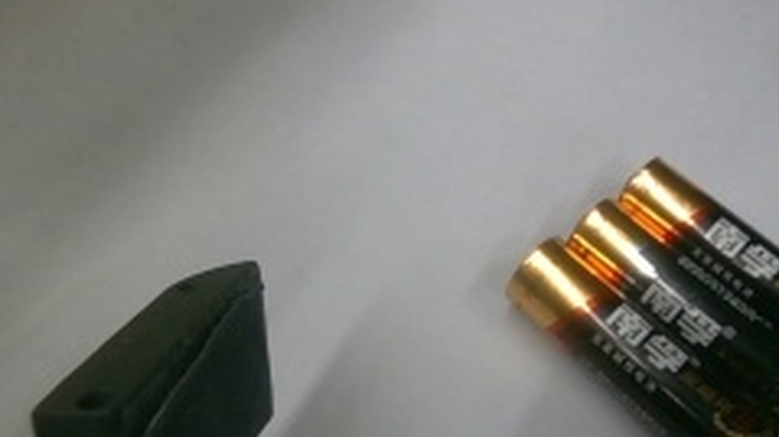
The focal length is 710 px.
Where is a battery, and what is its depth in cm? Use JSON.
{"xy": [712, 428], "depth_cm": 11.3}
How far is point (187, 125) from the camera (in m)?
0.148
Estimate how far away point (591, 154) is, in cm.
15.4
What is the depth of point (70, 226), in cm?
13.4
